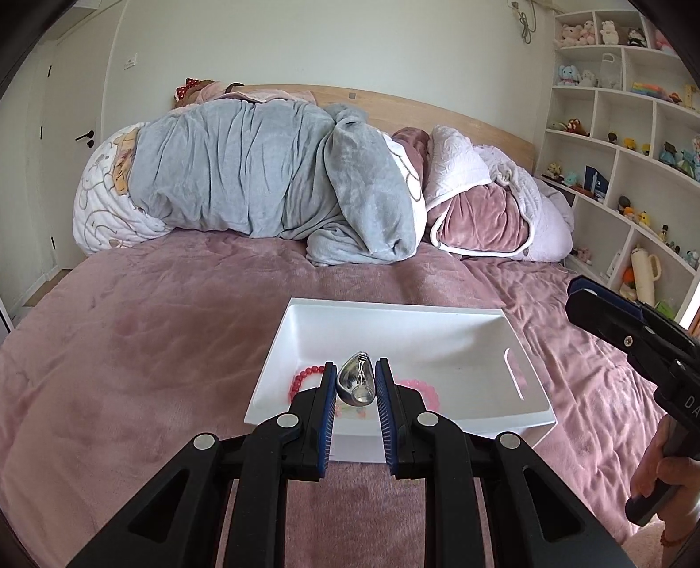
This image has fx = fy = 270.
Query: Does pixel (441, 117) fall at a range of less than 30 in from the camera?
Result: nope
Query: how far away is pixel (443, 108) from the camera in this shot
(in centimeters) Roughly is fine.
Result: That's 107 cm.
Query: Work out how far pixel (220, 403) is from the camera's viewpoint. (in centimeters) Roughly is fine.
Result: It's about 30 cm away.
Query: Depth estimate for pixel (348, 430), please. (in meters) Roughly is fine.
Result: Looks like 0.19 m.
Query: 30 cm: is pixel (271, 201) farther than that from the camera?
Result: yep
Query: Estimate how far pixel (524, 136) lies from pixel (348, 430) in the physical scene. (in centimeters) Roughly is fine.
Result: About 167 cm, straight-line.
